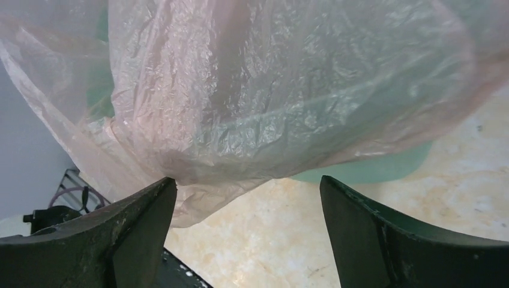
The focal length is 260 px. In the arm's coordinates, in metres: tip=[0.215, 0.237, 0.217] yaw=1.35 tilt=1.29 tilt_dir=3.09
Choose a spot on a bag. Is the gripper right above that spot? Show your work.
Bag: pixel (228, 94)
Where the gripper would land: (247, 181)
Offset right in the image ≈ 0.027 m, ignoring height (the point only appears left of the landing spot because of the viewpoint)
Offset up in the image ≈ 0.018 m
Image right, in the arm's axes = (cos(yaw), sin(yaw)) = (cos(1.35), sin(1.35)) = (0.219, 0.976)
Image up, in the arm's axes = (-sin(yaw), cos(yaw)) = (-0.976, 0.219)
Move = offset right × image right + offset up × image up = 0.027 × (0.219, 0.976) + 0.018 × (-0.976, 0.219) = (-0.012, 0.030) m
Goal = tip + move = (0.215, 0.237) + (-0.012, 0.030) = (0.203, 0.267) m
Length of the move = √((-0.012)² + 0.030²) = 0.032 m
Lined up (within 0.02 m)? 0.032 ≥ 0.02, so no
